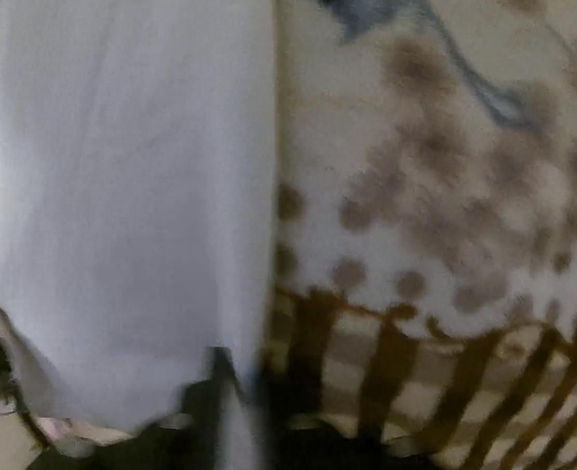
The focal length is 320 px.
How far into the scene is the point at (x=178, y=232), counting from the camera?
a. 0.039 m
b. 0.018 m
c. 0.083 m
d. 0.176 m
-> c
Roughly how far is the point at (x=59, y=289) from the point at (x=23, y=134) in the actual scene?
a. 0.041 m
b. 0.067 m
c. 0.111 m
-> b
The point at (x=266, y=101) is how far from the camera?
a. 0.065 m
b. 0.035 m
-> a
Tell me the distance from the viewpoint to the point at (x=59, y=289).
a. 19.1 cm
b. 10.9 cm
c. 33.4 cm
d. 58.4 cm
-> b
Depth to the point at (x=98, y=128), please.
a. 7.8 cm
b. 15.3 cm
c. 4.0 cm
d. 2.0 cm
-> a
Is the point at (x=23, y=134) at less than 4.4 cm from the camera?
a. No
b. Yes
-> a
